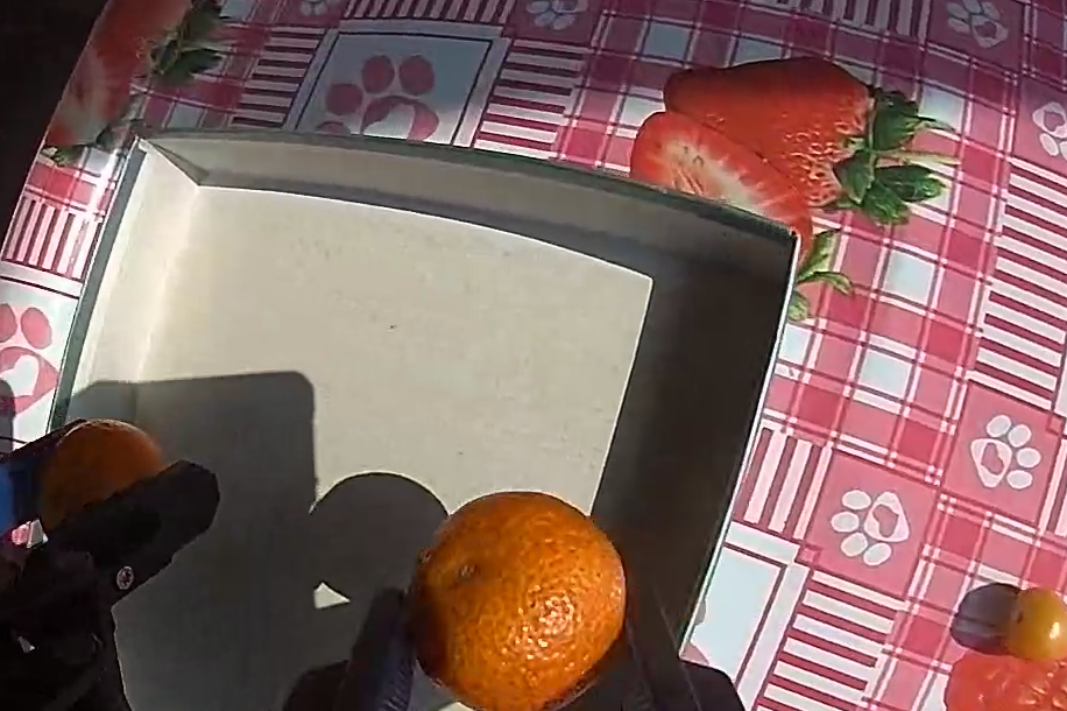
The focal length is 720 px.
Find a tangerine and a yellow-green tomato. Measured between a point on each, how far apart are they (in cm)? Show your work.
Tangerine: pixel (517, 589), depth ~ 10.5 cm
Yellow-green tomato: pixel (1041, 631), depth ~ 13.0 cm
Gap across the image ~ 12.6 cm
Depth gap = 13.0 - 10.5 = 2.5 cm
Distance = sqrt(gap across the image**2 + depth gap**2) = sqrt(12.6**2 + 2.5**2) = 12.8 cm
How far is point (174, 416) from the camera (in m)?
0.234
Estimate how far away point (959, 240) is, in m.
0.156
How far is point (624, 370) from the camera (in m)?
0.183
